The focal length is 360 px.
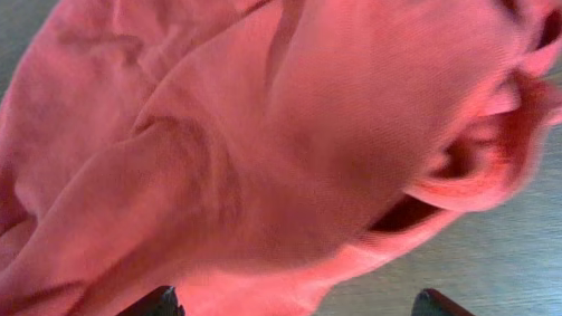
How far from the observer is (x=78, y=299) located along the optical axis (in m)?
0.172

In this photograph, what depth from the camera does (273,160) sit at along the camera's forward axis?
0.455 feet

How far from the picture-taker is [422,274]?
14.7cm

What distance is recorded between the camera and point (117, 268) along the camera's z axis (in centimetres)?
16.8

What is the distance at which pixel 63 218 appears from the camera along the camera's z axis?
0.169 m

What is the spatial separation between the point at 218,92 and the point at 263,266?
0.232 ft

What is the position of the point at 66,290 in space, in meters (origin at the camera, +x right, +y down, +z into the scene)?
(-0.101, 0.063, 0.172)

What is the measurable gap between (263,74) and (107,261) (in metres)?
0.112

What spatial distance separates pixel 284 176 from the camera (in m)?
0.137

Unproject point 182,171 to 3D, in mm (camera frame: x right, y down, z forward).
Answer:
(-42, 6, 156)

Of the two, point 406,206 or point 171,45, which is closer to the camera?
point 406,206

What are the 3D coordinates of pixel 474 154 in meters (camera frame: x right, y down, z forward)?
(0.060, -0.001, 0.110)

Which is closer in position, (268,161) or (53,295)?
(268,161)

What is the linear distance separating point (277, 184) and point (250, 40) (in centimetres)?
5.7

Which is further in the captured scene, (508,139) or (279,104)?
(279,104)

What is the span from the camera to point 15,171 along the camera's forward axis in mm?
201

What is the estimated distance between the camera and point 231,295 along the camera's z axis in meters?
0.155

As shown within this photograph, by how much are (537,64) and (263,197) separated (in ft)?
0.351

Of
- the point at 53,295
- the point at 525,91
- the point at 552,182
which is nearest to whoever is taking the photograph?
the point at 525,91

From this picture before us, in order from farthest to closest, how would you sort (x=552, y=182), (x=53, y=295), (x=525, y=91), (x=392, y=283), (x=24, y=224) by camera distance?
(x=24, y=224) > (x=53, y=295) > (x=392, y=283) > (x=552, y=182) > (x=525, y=91)

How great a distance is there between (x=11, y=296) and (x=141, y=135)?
10.1 centimetres

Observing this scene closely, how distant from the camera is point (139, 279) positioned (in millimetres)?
165

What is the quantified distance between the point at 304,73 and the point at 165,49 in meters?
0.074
